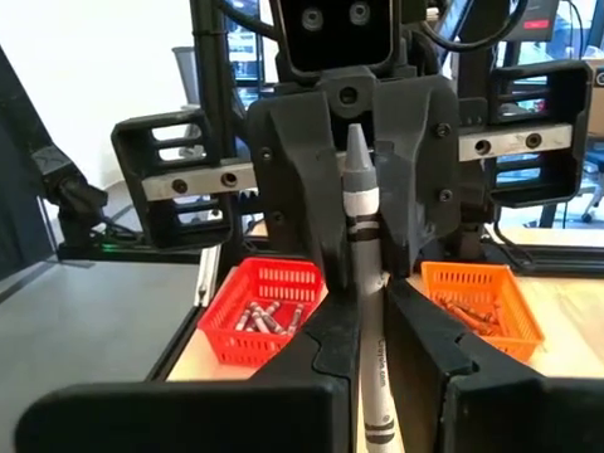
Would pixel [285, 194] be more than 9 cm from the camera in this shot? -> Yes
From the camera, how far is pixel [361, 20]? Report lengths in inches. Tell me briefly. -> The depth of pixel [361, 20] is 6.3 in.
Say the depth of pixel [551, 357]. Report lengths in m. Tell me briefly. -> From where the picture was taken, pixel [551, 357] is about 0.432 m away.
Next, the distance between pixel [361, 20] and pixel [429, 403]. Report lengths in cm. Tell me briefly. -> The direct distance between pixel [361, 20] and pixel [429, 403] works out to 14.5 cm.
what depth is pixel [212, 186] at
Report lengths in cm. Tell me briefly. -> The range from the camera to pixel [212, 186] is 16.7 cm.
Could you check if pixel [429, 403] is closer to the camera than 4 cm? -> No
